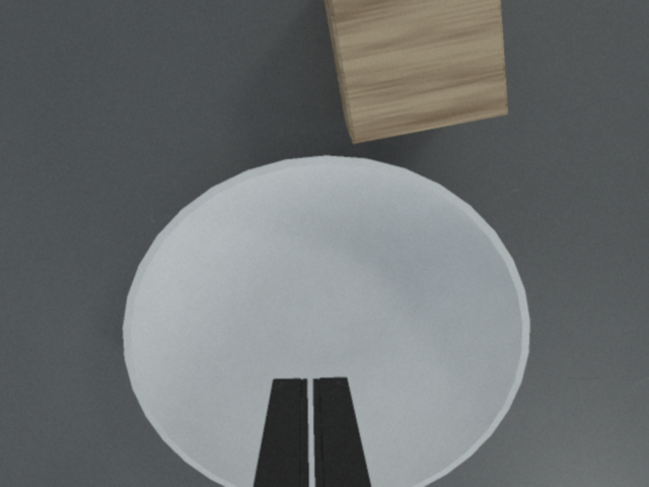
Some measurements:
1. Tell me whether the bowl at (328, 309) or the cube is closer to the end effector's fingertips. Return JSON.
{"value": "cube"}
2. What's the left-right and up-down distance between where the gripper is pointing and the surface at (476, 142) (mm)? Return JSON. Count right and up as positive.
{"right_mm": 74, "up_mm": 27}
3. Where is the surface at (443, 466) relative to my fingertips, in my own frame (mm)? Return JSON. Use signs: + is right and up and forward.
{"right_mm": 60, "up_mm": -109, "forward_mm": 97}
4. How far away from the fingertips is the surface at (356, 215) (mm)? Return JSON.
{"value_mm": 139}
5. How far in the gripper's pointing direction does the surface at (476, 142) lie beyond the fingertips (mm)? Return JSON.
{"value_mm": 144}
